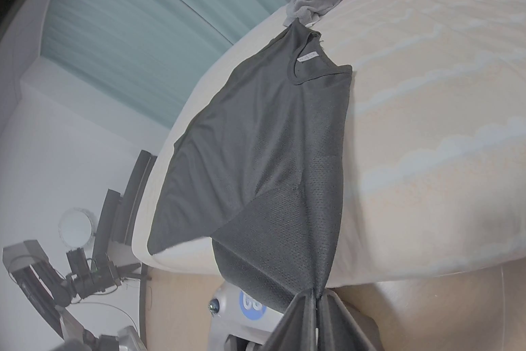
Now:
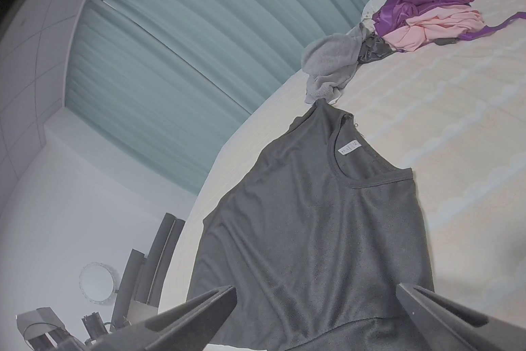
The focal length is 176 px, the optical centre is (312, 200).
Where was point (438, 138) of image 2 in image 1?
[387, 48]
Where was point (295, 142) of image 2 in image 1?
[265, 59]
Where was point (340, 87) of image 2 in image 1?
[320, 13]
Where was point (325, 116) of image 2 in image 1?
[295, 34]
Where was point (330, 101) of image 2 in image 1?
[306, 24]
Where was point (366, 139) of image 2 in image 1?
[325, 51]
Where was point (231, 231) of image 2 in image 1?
[197, 144]
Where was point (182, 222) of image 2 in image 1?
[155, 157]
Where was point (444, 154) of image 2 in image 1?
[388, 59]
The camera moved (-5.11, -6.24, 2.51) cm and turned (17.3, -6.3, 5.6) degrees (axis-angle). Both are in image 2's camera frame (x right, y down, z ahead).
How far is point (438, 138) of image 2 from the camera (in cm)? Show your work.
In image 1: (387, 48)
Lens distortion: too large to triangulate
Depth by eye ≈ 16.8 cm
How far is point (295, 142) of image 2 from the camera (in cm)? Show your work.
In image 1: (265, 59)
Lens distortion: too large to triangulate
Depth by eye ≈ 37.4 cm
